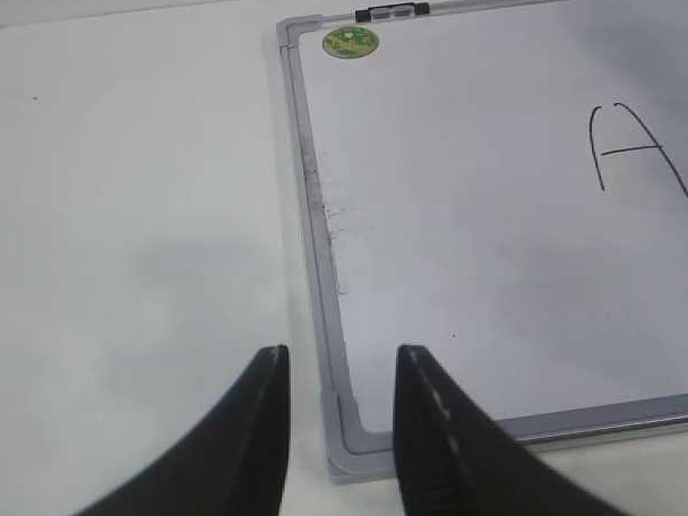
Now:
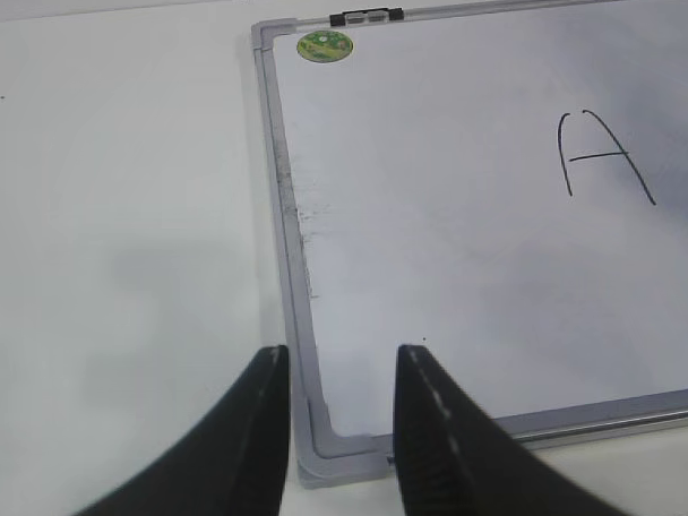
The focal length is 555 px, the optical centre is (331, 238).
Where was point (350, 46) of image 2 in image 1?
[376, 42]
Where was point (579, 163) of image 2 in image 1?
[612, 157]
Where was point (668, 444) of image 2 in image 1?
out of view
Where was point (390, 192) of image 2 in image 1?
[418, 188]
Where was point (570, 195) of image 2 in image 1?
[602, 189]
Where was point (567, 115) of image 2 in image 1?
[598, 109]
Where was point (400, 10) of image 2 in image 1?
[426, 5]
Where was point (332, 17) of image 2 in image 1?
[357, 13]
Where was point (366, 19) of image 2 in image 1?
[391, 14]
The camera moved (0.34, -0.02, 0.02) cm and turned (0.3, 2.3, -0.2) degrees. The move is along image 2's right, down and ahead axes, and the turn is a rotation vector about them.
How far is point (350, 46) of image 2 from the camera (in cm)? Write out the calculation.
Match in image 1: (376, 42)
Lens distortion: small
With the camera's turn undone = (376, 42) rotated by (-0.3, -2.3, 0.2) degrees = (354, 46)
Shift in x = 354 - 350 = 4 px, too small to triangulate
Depth by eye ~ 57.1 cm
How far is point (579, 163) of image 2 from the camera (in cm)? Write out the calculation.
Match in image 1: (612, 157)
Lens distortion: small
With the camera's turn undone = (612, 157) rotated by (-0.3, -2.3, 0.2) degrees = (585, 162)
Shift in x = 585 - 579 = 6 px, too small to triangulate
Depth by eye ~ 46.2 cm
